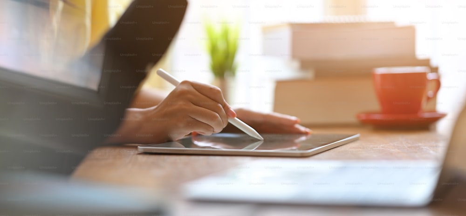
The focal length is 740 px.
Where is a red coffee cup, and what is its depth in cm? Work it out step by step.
Pixel: (404, 88)
Edges: (375, 90), (440, 86)
Apparent size = √((440 − 375)² + (90 − 86)²) = 65 px
True size ≈ 10.7 cm
Distance = focal length × true size ÷ apparent size = 740 × 10.7 ÷ 65 = 121.8 cm
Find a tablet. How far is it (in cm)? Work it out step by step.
Pixel: (253, 144)
Edges: (137, 148), (357, 138)
Apparent size = √((357 − 137)² + (148 − 138)²) = 220 px
True size ≈ 26.8 cm
Distance = focal length × true size ÷ apparent size = 740 × 26.8 ÷ 220 = 90.1 cm
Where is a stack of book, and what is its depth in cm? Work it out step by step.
Pixel: (337, 66)
Edges: (277, 82), (414, 48)
Apparent size = √((414 − 277)² + (82 − 48)²) = 141 px
True size ≈ 26.1 cm
Distance = focal length × true size ÷ apparent size = 740 × 26.1 ÷ 141 = 137.0 cm
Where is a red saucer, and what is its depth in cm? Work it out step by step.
Pixel: (400, 119)
Edges: (358, 119), (445, 115)
Apparent size = √((445 − 358)² + (119 − 115)²) = 87 px
True size ≈ 14.1 cm
Distance = focal length × true size ÷ apparent size = 740 × 14.1 ÷ 87 = 119.9 cm
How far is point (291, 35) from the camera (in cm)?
133.9
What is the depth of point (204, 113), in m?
0.944
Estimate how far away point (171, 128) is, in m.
0.972
